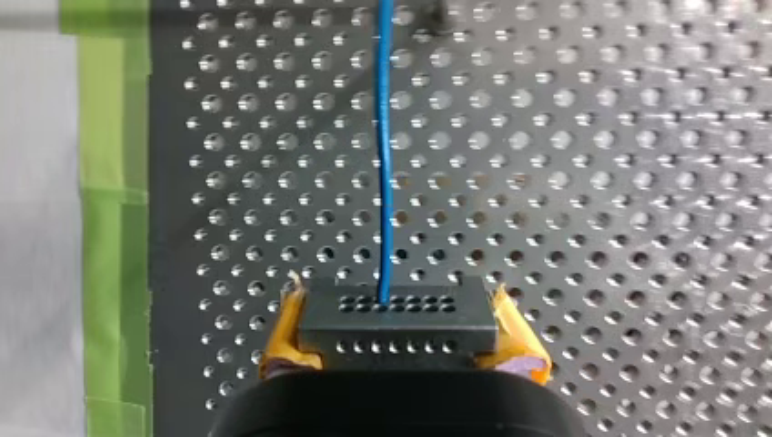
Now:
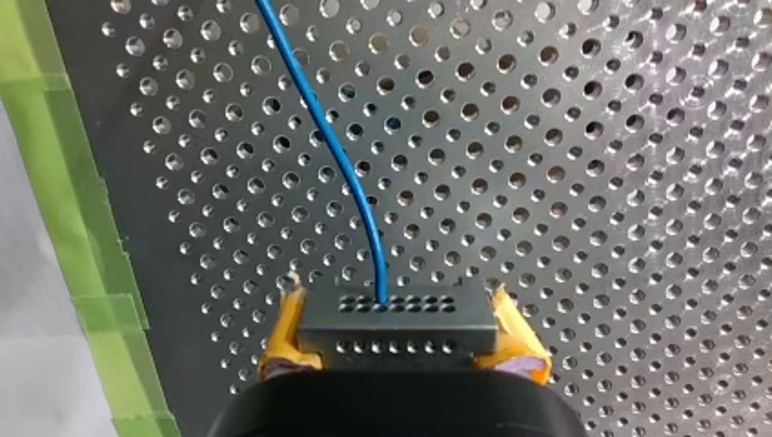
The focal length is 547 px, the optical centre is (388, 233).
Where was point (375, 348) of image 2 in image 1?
moved
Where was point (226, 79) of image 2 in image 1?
[289, 224]
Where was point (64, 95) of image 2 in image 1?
[139, 210]
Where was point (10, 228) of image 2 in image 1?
[48, 317]
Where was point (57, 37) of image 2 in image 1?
[148, 160]
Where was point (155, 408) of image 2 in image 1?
out of view
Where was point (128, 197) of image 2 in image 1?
[169, 312]
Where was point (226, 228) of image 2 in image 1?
[253, 360]
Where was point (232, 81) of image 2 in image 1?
[294, 227]
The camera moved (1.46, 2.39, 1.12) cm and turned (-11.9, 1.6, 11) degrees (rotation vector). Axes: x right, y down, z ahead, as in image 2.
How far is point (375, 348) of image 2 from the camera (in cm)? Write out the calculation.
Same point in image 1: it moved, so can't triangulate
Depth ≈ 11.6 cm
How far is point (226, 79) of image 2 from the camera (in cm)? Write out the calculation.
Same point in image 1: (289, 224)
Lens distortion: small
Without the rotation = (289, 224) rotated by (11.9, -1.6, -11) degrees = (260, 130)
Disparity in y = 130 − 79 = 51 px
Pixels from centre = 130 − 233 = -103 px
Depth = (focal length × move down − pixels from centre × move ahead) ÷ disparity = (547 × 2.39 − (-103) × 1.12) ÷ 51 = (1307.33 − (-115.36)) ÷ 51 = 1422.69 ÷ 51 = 27.9 cm
